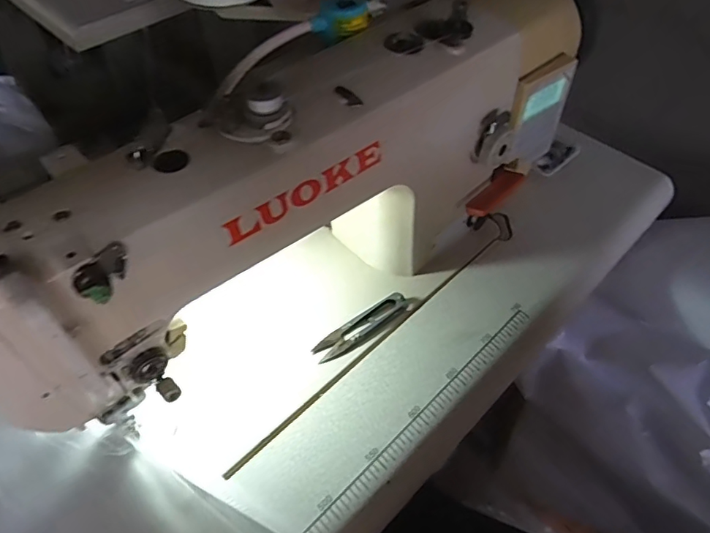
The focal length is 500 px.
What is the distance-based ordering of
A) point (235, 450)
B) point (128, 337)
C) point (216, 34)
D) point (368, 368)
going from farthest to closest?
point (216, 34) → point (368, 368) → point (235, 450) → point (128, 337)

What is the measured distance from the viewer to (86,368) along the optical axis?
252 mm

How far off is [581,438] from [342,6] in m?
0.551

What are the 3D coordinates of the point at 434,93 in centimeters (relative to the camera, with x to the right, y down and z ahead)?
(6.3, -13.6, 39.2)

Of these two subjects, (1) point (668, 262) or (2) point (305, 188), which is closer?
(2) point (305, 188)

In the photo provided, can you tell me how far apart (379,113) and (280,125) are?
0.076 meters

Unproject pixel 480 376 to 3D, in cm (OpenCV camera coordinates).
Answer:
(11.5, 10.0, 45.1)

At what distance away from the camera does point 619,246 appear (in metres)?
0.600

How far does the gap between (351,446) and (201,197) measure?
239 millimetres

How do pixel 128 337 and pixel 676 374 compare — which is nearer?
pixel 128 337

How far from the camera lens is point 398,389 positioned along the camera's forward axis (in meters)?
0.445

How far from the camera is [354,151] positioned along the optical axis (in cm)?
35.0

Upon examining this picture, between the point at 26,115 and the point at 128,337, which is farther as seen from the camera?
the point at 26,115

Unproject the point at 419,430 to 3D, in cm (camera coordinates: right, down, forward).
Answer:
(5.5, 13.8, 42.2)

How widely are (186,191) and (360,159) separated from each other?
122 mm

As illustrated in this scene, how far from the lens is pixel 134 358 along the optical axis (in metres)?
0.319

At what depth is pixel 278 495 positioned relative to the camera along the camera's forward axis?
393mm

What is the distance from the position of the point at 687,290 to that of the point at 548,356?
0.189 m

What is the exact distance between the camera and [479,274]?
52.1 cm

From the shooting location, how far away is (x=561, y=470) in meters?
0.669

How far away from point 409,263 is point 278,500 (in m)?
0.246

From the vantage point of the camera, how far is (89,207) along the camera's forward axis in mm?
281

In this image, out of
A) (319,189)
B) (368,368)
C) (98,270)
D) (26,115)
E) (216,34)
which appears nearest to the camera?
(98,270)
